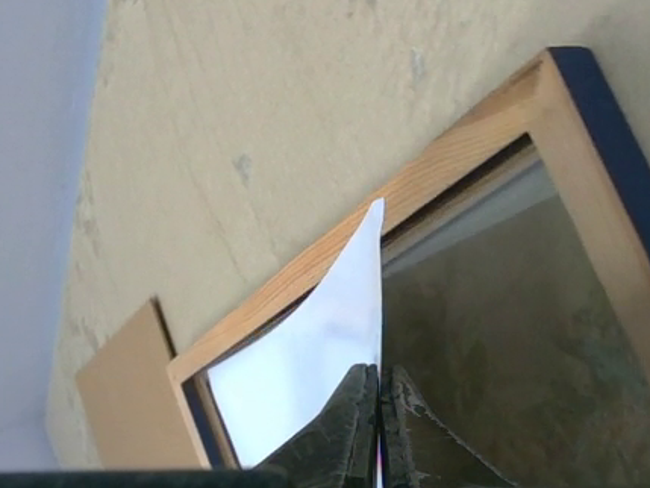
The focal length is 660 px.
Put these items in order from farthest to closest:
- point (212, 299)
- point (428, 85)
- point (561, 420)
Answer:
1. point (212, 299)
2. point (428, 85)
3. point (561, 420)

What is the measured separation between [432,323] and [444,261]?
2.6cm

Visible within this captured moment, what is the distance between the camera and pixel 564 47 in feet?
0.527

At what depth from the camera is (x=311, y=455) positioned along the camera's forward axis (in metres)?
0.090

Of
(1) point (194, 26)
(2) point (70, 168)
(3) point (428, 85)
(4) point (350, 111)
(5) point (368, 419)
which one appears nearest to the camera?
(5) point (368, 419)

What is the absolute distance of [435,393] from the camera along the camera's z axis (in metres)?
0.245

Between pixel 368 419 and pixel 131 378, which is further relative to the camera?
pixel 131 378

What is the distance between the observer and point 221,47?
1.071 feet

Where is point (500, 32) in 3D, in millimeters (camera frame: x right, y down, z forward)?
(52, -62, 191)

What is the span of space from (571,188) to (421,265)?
0.085 metres

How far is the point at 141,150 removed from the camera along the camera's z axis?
1.434ft

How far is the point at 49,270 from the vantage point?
0.678m

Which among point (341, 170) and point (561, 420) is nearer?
point (561, 420)

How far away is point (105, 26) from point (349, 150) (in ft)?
0.854

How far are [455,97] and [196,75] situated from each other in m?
0.185

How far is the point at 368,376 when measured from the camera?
0.429 ft

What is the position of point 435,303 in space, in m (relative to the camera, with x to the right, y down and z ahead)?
(0.040, 0.022, 0.235)

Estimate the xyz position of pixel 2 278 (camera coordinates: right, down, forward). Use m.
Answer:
(-0.305, 0.033, 0.654)

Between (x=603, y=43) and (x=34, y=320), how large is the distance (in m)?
0.709

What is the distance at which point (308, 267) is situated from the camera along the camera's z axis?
0.867ft

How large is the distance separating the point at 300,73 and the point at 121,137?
0.729 ft

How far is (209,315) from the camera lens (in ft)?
1.323

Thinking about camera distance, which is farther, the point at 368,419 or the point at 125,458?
the point at 125,458
